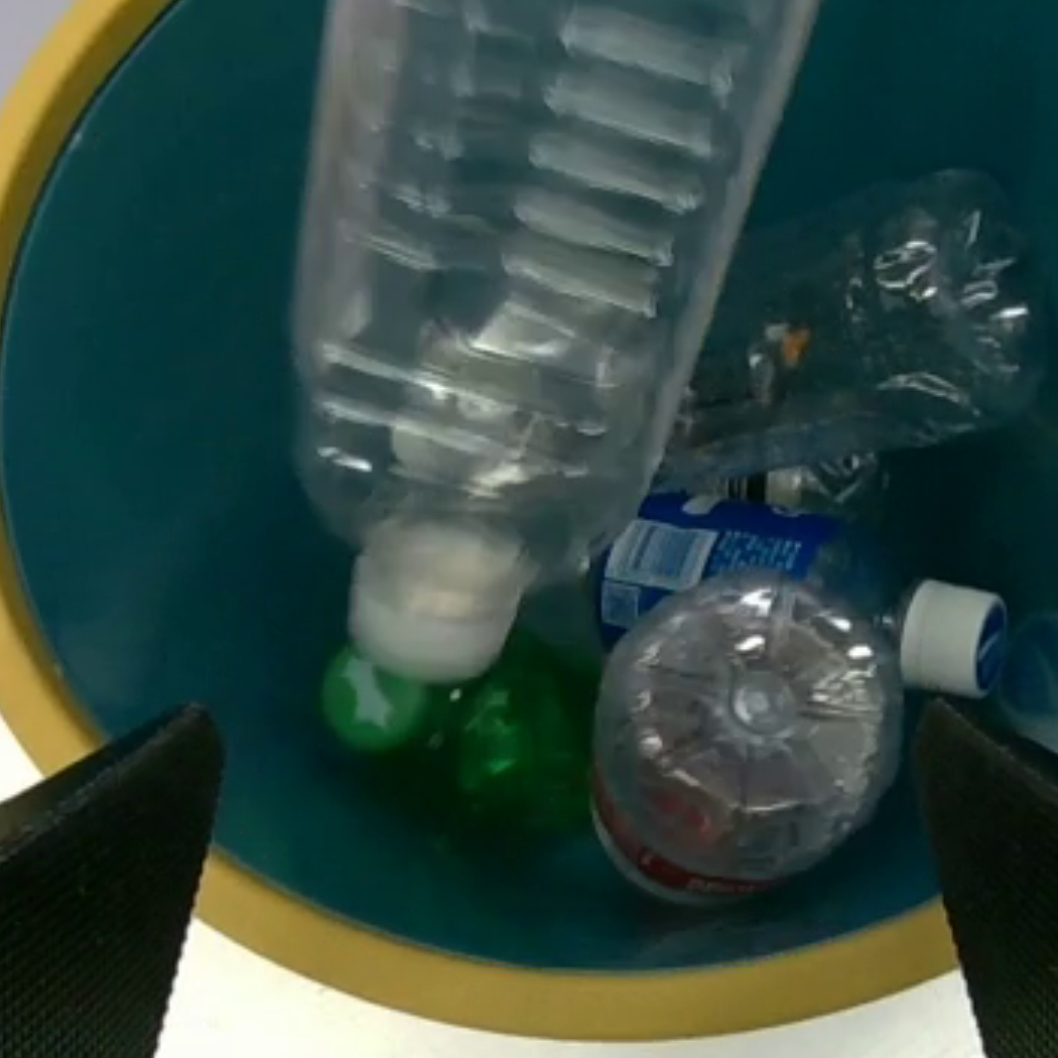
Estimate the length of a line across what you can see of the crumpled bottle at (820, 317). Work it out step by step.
Physical span ≈ 6.6 cm
Opposite edges: (787, 229), (876, 460)
Span in the image = √((876 - 787)² + (460 - 229)²) = 248 px
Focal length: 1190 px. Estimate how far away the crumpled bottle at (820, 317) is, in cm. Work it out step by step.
Depth = focal length × physical span / span in the image = 1190 × 6.6 / 248 = 31.7 cm
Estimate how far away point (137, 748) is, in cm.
12.8
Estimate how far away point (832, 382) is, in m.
0.306
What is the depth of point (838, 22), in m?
0.273
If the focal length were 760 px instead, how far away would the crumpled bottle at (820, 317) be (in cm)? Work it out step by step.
Depth = focal length × physical span / span in the image = 760 × 6.6 / 248 = 20.2 cm
